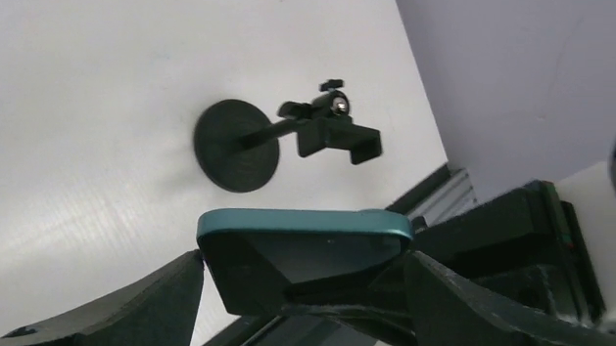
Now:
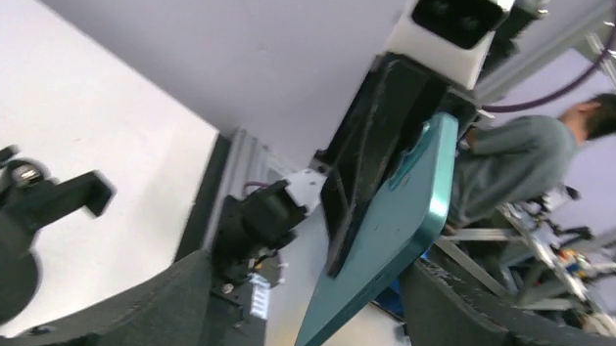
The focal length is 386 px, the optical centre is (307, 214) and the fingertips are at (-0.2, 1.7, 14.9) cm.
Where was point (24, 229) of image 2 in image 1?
[321, 140]
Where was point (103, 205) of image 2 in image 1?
[366, 159]
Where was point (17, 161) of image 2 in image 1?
[340, 93]
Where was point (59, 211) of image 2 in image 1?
[340, 143]
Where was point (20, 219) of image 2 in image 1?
[323, 132]
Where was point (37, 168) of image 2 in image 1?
[347, 105]
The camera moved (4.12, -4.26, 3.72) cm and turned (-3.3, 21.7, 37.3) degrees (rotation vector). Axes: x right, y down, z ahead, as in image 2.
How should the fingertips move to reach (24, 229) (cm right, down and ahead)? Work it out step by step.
In image 1: (321, 140)
Lens distortion: small
With the camera's turn undone = (321, 140) rotated by (3.3, -21.7, -37.3) degrees = (117, 168)
Parallax in x = 117 − 24 = 93 px
Pixels from centre = 117 − 307 = -190 px
Depth = (focal length × move right − pixels from centre × move ahead) ÷ parallax = (386 × 4.12 − (-190) × 3.72) ÷ 93 = (1590.32 − (-706.8)) ÷ 93 = 2297.12 ÷ 93 = 24.7 cm
Right of the camera ≈ -18.4 cm
Down from the camera ≈ 1.0 cm
From the fingertips = (right, down, depth) − fingertips = (-18.4, 1.0, 24.7) − (-0.2, 1.7, 14.9) = (-18.2, -0.7, 9.8) cm
Would the fingertips close on that exact spot? no
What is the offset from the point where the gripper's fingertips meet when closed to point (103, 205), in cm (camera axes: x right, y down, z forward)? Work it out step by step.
In image 1: (366, 159)
Lens distortion: small
With the camera's turn undone = (366, 159) rotated by (3.3, -21.7, -37.3) degrees = (173, 157)
Parallax in x = 173 − 103 = 70 px
Pixels from centre = 173 − 307 = -134 px
Depth = (focal length × move right − pixels from centre × move ahead) ÷ parallax = (386 × 4.12 − (-134) × 3.72) ÷ 70 = (1590.32 − (-498.48)) ÷ 70 = 2088.8 ÷ 70 = 29.8 cm
Right of the camera ≈ -15.9 cm
Down from the camera ≈ -0.7 cm
From the fingertips = (right, down, depth) − fingertips = (-15.9, -0.7, 29.8) − (-0.2, 1.7, 14.9) = (-15.7, -2.4, 14.9) cm
Would the fingertips close on that exact spot? no
